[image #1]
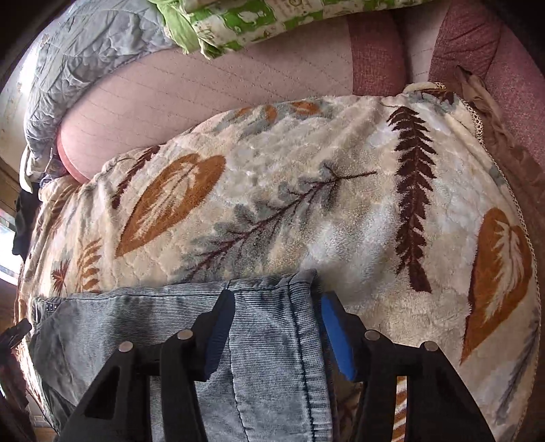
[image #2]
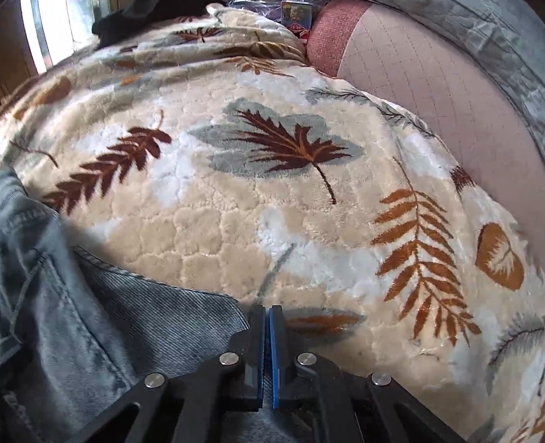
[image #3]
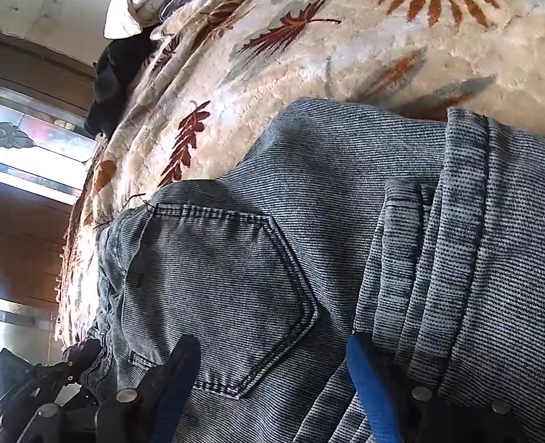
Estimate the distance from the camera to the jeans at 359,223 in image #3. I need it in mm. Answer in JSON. {"result_mm": 114}
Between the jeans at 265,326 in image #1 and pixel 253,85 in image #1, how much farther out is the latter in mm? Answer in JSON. {"result_mm": 102}
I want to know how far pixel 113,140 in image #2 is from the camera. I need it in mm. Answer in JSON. {"result_mm": 190}
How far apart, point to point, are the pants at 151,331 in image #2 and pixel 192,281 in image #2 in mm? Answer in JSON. {"result_mm": 42}
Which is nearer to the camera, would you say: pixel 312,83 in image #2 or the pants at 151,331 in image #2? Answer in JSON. {"result": "pants at 151,331 in image #2"}
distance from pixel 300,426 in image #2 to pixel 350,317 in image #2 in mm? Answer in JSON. {"result_mm": 79}
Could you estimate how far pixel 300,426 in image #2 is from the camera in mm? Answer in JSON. {"result_mm": 87}
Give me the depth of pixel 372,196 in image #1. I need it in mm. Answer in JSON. {"result_mm": 158}
